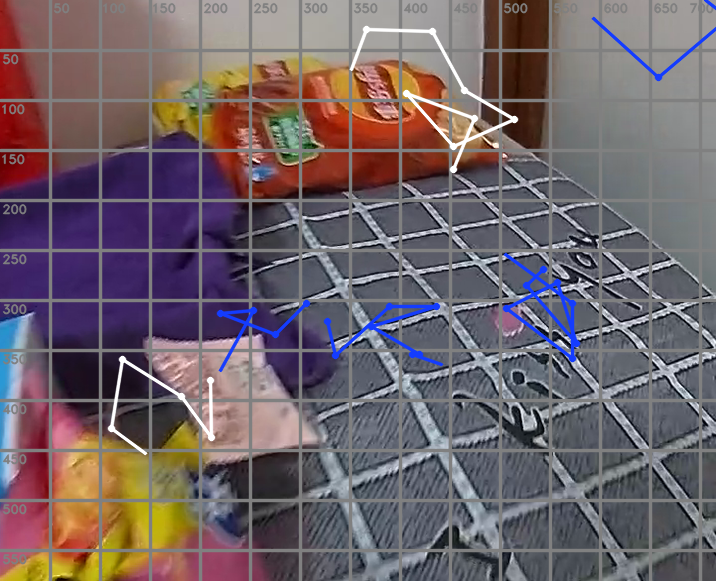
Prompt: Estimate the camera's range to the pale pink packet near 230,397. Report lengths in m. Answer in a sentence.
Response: Seen from the camera, the pale pink packet near 230,397 lies at a depth of 0.229 meters.

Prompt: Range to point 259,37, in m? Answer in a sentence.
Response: From where the picture was taken, point 259,37 is about 0.556 meters away.

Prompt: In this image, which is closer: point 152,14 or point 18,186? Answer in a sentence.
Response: Of point 152,14 and point 18,186, the lower depth value goes to point 18,186.

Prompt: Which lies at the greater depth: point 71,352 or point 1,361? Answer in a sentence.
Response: Ranking point 71,352 and point 1,361 by depth, the farther comes out as point 71,352.

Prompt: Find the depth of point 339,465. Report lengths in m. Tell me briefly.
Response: The image puts point 339,465 at a depth of 0.233 meters.

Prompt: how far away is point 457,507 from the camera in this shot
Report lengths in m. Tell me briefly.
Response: Along the camera's viewing axis, point 457,507 is 0.215 meters out.

